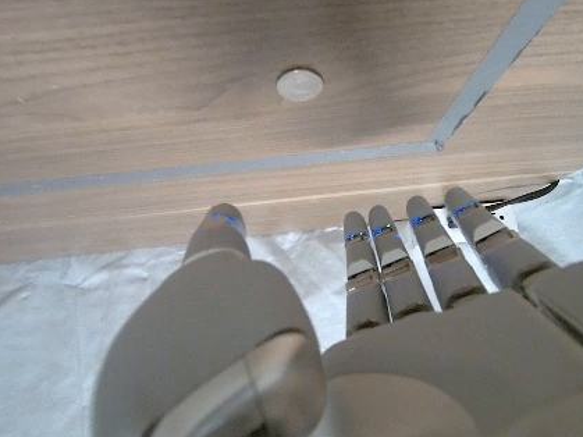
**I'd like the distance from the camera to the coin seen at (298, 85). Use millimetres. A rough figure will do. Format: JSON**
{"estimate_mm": 164}

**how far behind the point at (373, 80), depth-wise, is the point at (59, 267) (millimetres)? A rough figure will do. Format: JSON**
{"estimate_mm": 375}

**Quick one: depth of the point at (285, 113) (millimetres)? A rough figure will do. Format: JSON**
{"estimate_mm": 189}

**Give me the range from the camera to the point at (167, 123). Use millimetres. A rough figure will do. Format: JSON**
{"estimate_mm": 194}

